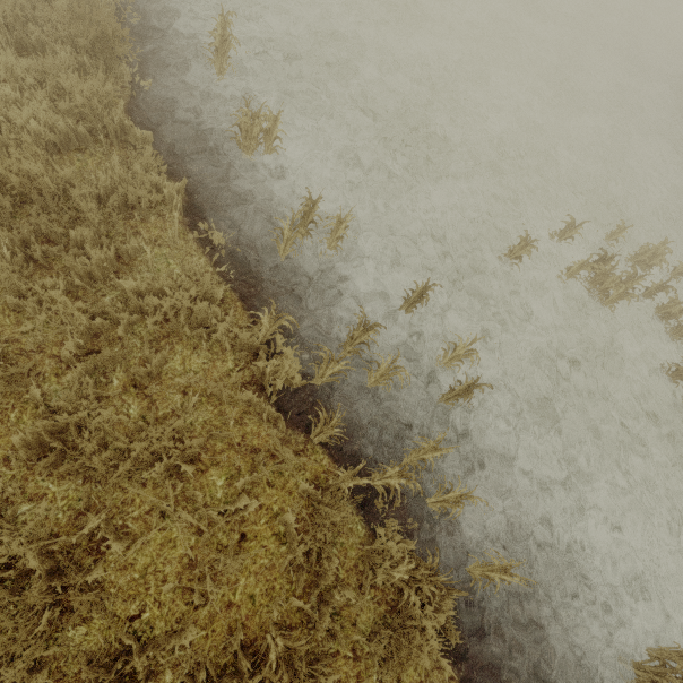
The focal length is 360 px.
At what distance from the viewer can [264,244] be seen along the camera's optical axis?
4666mm

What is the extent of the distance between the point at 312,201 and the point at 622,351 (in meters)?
6.23

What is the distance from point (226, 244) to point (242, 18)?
5.37 meters

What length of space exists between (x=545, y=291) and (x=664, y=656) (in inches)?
203

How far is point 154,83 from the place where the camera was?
5.21 metres

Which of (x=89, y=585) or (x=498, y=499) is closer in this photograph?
(x=89, y=585)

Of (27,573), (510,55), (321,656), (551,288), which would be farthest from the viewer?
(510,55)

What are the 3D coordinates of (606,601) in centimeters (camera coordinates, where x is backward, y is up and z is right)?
(-420, -310, 317)

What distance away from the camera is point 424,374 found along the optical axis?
4704 mm

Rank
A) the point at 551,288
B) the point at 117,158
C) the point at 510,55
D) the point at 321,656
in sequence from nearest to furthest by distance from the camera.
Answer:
the point at 321,656
the point at 117,158
the point at 551,288
the point at 510,55

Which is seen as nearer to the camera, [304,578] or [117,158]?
[304,578]

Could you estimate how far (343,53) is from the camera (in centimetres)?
767

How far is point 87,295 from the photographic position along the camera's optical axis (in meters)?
3.63

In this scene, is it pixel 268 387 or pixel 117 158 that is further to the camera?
pixel 117 158

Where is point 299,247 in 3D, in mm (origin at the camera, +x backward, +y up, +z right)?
(-4887, 1261, -562)

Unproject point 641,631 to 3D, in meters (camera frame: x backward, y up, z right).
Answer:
(-4.18, -3.46, 3.59)

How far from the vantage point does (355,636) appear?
2.93m

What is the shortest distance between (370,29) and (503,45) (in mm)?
5214

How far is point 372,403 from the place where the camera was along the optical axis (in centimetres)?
423

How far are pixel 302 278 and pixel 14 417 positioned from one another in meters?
3.09

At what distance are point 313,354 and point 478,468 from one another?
8.03 feet

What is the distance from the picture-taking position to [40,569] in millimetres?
2535

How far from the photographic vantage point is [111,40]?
4501mm
